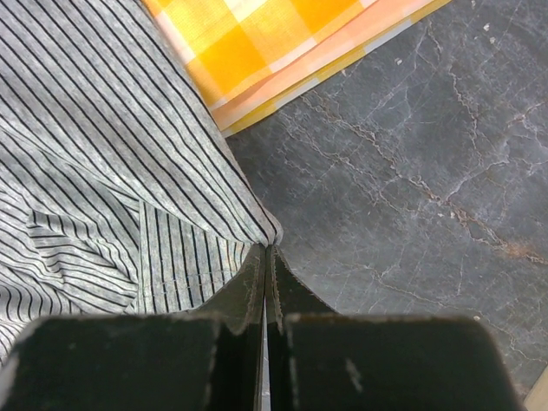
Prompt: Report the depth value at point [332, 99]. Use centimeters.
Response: 18.2 centimeters

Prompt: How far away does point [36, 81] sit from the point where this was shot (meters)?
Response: 0.159 meters

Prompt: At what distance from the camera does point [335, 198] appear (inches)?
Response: 8.0 inches

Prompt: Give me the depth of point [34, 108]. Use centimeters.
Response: 15.9 centimeters

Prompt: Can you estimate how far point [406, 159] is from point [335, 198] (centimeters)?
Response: 4.6 centimeters

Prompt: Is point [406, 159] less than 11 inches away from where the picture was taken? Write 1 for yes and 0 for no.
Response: 1

